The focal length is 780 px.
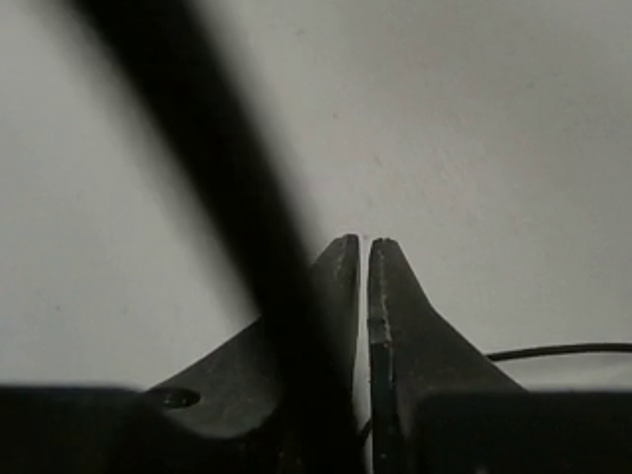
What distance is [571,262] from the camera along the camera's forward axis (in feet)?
1.038

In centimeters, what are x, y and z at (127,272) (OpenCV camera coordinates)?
(-9.2, 1.7, 39.6)

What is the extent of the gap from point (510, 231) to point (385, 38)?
13.8 centimetres

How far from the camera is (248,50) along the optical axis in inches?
17.34

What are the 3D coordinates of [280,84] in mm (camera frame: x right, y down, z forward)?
(-19, -83, 420)

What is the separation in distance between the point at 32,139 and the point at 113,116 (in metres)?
0.053

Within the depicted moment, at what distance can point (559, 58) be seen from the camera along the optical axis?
0.365 meters

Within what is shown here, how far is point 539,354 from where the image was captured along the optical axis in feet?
0.998

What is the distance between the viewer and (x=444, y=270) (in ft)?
1.102

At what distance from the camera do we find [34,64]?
499mm

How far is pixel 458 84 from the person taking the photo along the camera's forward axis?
0.379m

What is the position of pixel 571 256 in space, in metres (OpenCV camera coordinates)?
(0.107, 0.008, 0.318)

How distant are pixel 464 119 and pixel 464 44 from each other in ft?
0.157

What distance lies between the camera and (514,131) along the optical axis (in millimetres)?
355

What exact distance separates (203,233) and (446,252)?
0.124m

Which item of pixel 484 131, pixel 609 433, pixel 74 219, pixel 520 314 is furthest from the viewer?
pixel 74 219

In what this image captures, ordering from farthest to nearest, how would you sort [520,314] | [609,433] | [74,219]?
[74,219] > [520,314] > [609,433]

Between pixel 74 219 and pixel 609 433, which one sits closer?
pixel 609 433

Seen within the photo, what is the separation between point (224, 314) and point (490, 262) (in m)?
0.123

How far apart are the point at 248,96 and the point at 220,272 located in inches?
4.12

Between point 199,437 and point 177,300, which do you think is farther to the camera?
point 177,300

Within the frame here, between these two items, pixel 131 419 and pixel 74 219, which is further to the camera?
pixel 74 219

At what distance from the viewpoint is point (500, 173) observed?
1.141 ft
